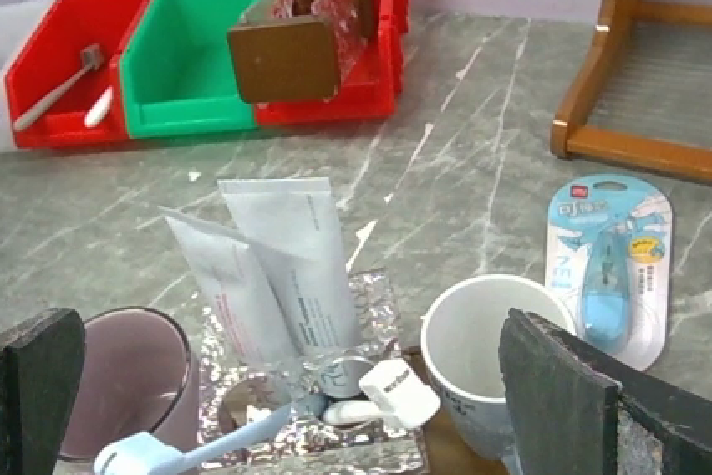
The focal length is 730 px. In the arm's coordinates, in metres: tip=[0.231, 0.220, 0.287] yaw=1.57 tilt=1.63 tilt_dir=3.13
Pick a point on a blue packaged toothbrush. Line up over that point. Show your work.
Blue packaged toothbrush: at (612, 213)
Where the gripper would land: below the picture
Offset right in the picture ≈ 0.149 m
Offset up in the picture ≈ 0.270 m
Picture right, in the arm's axes = (cos(yaw), sin(yaw)) = (cos(1.57), sin(1.57)) = (0.001, 1.000)
Picture up, in the arm's axes = (-sin(yaw), cos(yaw)) = (-1.000, 0.001)
Move = offset right × picture right + offset up × picture up = 0.149 × (0.001, 1.000) + 0.270 × (-1.000, 0.001) = (-0.270, 0.149) m
Goal = tip + move = (0.231, 0.220) + (-0.270, 0.149) = (-0.039, 0.369) m
Distance to move = √((-0.270)² + 0.149²) = 0.308 m
Lined up before the move (within 0.02 m)? 0.308 ≥ 0.02, so no
